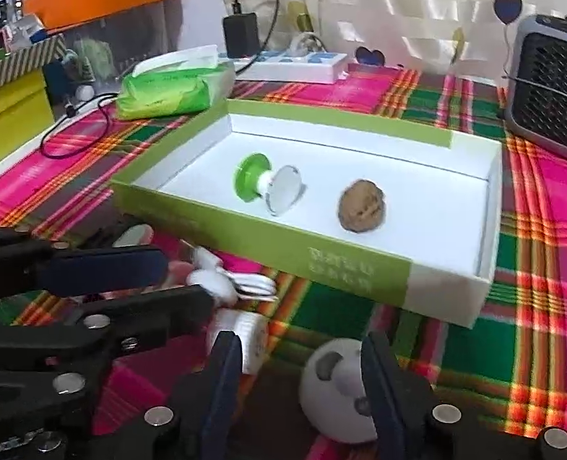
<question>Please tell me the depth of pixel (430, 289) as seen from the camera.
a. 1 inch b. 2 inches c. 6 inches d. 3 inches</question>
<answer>c.</answer>
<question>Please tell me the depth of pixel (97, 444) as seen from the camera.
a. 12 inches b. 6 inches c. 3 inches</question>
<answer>c.</answer>
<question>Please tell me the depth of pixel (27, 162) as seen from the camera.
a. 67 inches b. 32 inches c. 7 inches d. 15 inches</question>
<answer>d.</answer>
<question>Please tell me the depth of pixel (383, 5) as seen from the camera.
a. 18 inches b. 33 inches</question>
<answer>a.</answer>
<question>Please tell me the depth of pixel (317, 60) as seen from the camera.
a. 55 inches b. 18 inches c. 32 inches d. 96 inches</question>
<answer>b.</answer>
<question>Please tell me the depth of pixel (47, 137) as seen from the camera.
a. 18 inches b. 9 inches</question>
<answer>a.</answer>
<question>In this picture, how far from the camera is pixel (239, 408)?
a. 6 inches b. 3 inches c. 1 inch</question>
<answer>a.</answer>
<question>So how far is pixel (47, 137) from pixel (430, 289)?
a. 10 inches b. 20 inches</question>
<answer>b.</answer>
